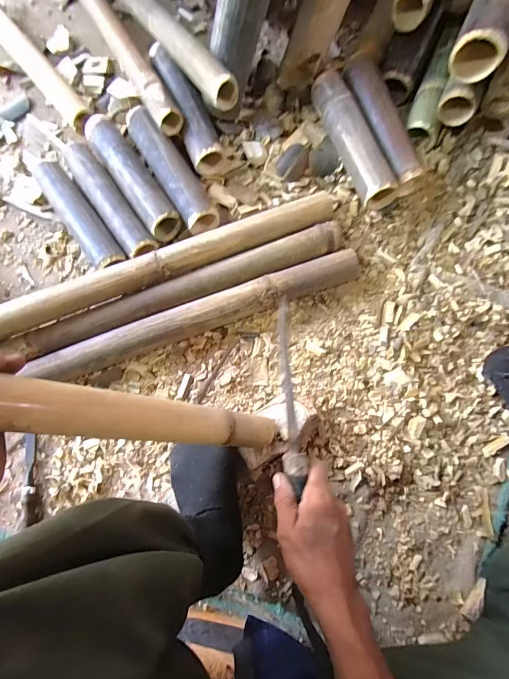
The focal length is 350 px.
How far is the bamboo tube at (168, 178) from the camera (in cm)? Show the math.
Edge pixels: (133, 108), (210, 230)
Physical span ≈ 25.8 cm
Apparent span = √((210 - 133)² + (230 - 108)²) = 144 px
Depth = focal length × physical span / apparent span = 350 × 25.8 / 144 = 62.7 cm
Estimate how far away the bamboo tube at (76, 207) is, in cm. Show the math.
Edge pixels: (38, 159), (111, 264)
Physical span ≈ 23.5 cm
Apparent span = √((111 - 38)² + (264 - 159)²) = 128 px
Depth = focal length × physical span / apparent span = 350 × 23.5 / 128 = 64.3 cm
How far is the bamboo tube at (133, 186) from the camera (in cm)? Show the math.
Edge pixels: (91, 117), (174, 238)
Physical span ≈ 26.6 cm
Apparent span = √((174 - 91)² + (238 - 117)²) = 147 px
Depth = focal length × physical span / apparent span = 350 × 26.6 / 147 = 63.3 cm
